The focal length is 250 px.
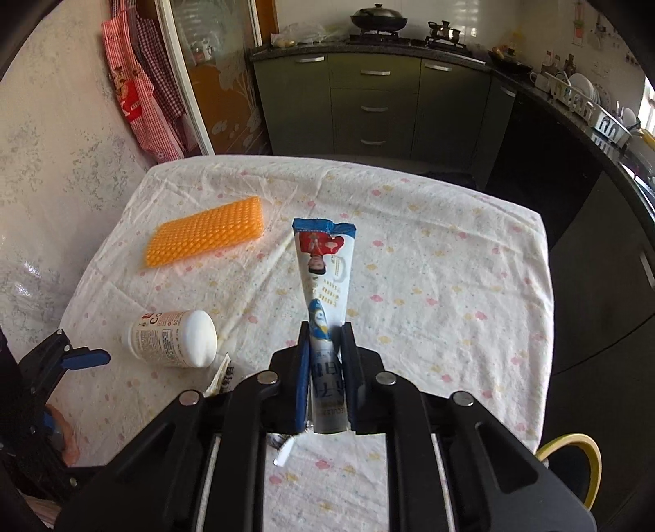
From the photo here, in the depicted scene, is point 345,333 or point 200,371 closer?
point 345,333

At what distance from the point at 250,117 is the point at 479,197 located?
1315 mm

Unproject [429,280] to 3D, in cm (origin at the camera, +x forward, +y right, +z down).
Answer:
(21.4, 9.5, 1.1)

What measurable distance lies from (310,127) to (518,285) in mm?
1409

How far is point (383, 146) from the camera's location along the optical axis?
4.348 feet

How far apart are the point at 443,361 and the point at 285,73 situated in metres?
1.423

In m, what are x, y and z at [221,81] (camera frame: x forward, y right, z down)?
(0.821, -0.459, -0.836)

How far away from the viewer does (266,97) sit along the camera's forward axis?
3.767ft

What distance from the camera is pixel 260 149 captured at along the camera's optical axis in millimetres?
1373

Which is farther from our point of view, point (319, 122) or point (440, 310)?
point (319, 122)

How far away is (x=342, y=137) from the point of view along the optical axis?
1.324 m

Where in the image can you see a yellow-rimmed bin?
(573, 462)

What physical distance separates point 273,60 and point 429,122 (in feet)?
2.972

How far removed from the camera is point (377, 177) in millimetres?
263

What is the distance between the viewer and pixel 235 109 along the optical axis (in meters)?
0.997

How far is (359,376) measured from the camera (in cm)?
8.0

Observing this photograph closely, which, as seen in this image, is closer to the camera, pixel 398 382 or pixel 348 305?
pixel 398 382

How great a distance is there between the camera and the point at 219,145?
0.952 m
